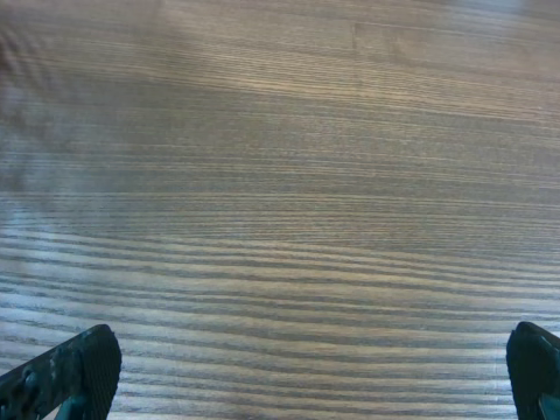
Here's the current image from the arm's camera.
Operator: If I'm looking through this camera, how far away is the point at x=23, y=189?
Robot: About 22.6 centimeters from the camera.
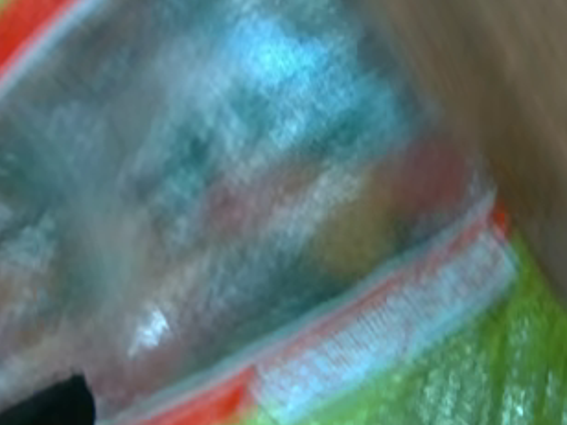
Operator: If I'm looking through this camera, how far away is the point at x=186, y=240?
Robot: About 13.6 centimeters from the camera.
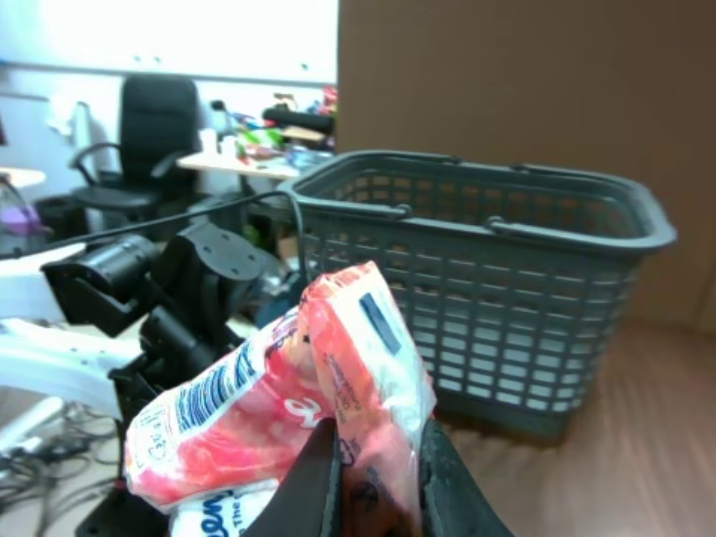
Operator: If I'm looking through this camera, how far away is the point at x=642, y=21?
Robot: About 66.3 centimeters from the camera.
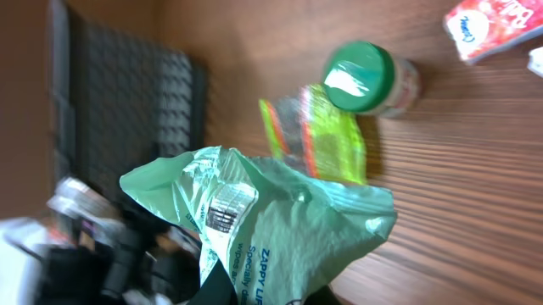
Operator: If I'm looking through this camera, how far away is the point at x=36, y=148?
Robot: About 69.9 centimeters from the camera.
